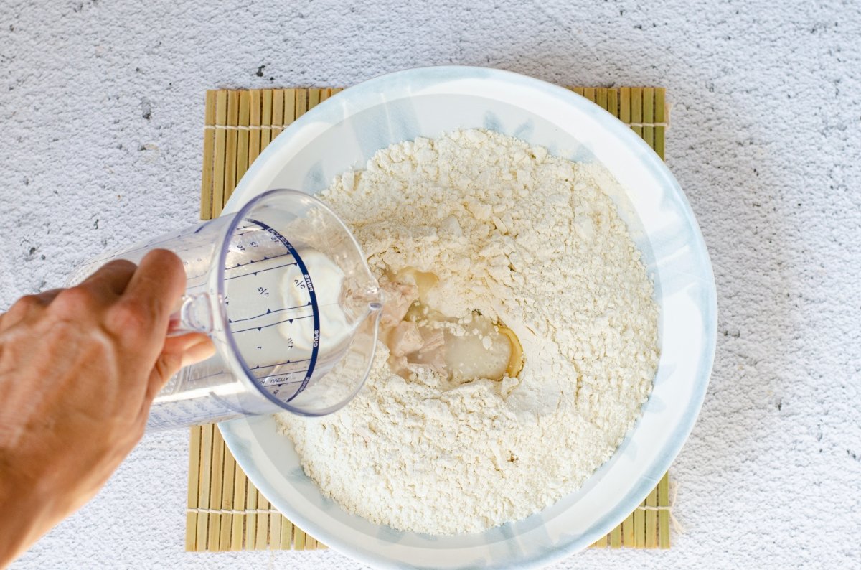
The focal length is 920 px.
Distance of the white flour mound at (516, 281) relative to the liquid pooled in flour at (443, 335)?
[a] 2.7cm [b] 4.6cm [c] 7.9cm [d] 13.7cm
b
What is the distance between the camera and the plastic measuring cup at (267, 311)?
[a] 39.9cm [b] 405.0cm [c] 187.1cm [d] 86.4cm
a
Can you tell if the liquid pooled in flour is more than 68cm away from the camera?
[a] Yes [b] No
b
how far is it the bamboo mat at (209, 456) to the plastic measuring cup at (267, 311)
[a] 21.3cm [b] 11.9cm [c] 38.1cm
b
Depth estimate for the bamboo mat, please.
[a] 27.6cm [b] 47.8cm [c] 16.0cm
b
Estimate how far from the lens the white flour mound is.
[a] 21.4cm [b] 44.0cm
b
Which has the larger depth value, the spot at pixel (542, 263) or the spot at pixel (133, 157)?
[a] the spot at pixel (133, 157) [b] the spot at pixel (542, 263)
a
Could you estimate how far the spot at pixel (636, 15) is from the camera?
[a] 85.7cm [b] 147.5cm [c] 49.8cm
c
